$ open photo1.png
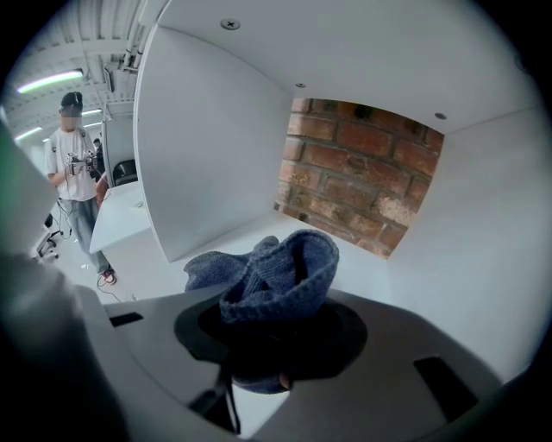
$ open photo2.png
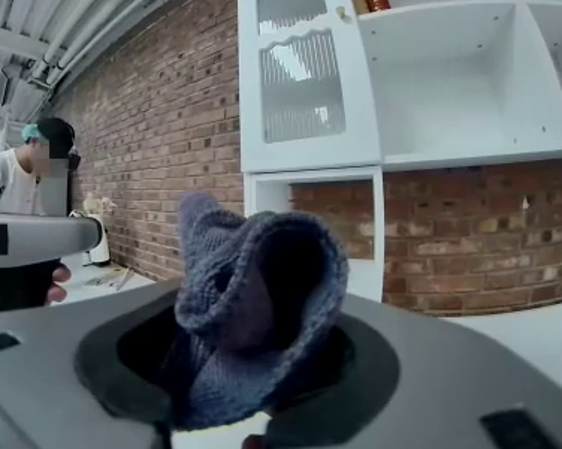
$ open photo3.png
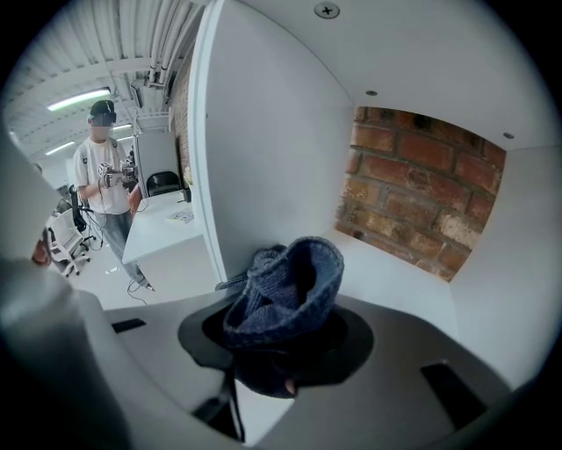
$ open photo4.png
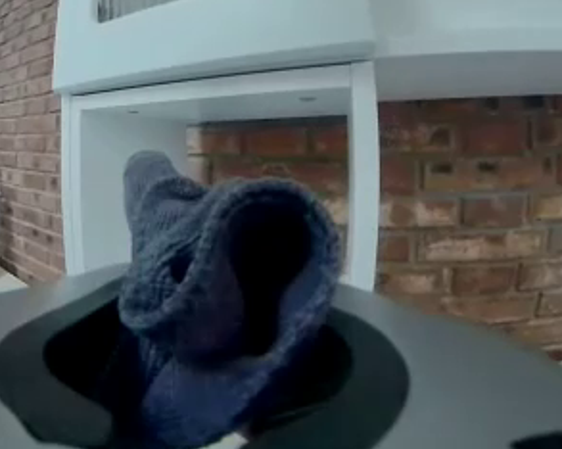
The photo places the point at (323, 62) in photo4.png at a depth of 0.173m.
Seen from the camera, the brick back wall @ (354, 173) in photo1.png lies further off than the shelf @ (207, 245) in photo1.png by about 0.083m.
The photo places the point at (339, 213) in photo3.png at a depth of 0.328m.
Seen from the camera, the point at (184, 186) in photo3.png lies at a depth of 1.634m.
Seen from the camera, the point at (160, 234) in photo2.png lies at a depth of 1.099m.
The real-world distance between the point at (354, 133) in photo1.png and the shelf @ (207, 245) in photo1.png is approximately 0.338m.
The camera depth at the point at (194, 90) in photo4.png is 0.198m.
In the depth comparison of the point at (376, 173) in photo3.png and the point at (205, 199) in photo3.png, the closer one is the point at (205, 199) in photo3.png.
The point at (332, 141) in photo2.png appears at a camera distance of 0.420m.
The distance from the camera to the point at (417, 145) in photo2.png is 0.576m.
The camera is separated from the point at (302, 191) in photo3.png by 0.131m.
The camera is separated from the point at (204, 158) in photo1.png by 0.120m.
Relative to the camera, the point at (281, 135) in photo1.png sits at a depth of 0.207m.
